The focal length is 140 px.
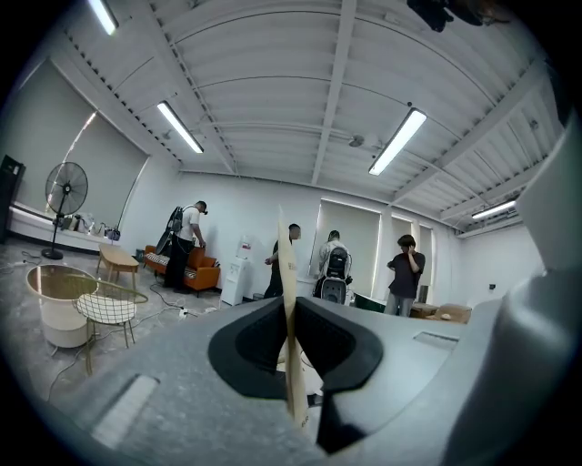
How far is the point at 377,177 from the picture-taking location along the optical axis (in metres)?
2.430

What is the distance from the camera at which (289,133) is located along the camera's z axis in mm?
1936

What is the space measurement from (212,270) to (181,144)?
3.026 m

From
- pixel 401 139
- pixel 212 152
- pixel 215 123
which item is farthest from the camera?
pixel 212 152

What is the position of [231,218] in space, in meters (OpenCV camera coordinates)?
(-1.338, -0.280, 3.010)

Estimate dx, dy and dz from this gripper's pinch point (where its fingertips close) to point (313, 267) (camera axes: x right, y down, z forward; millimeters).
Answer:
(493, 714, 2729)

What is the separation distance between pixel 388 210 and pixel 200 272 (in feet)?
14.450

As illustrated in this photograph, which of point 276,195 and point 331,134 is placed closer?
point 331,134

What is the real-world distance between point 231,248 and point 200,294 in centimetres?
112.3

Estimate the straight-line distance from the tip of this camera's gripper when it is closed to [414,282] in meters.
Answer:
2.317

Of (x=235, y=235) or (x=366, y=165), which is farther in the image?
(x=235, y=235)

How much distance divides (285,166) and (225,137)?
137.0cm

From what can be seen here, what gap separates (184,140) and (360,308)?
5045 millimetres

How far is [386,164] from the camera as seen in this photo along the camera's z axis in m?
1.627

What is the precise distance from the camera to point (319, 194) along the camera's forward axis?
3.152m

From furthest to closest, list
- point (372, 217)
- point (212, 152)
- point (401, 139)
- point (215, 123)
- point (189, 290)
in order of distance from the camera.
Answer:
point (372, 217), point (212, 152), point (189, 290), point (215, 123), point (401, 139)

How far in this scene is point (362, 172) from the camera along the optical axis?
7.944ft

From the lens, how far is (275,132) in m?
1.958

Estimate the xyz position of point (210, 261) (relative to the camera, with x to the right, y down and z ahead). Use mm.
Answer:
(-1645, 638, 2592)

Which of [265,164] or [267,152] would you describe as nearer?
[267,152]

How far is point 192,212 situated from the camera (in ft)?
6.852

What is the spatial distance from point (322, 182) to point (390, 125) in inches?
69.48

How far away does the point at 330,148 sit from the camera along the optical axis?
206.9 centimetres

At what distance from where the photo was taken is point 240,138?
2189 mm

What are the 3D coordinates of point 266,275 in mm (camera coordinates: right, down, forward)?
(-469, 912, 2729)

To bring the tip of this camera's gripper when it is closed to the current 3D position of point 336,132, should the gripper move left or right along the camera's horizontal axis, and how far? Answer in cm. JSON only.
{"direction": "right", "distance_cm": 67.8}

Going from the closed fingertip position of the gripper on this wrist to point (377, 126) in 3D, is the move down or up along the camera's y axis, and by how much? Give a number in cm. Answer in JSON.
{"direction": "up", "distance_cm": 147.3}
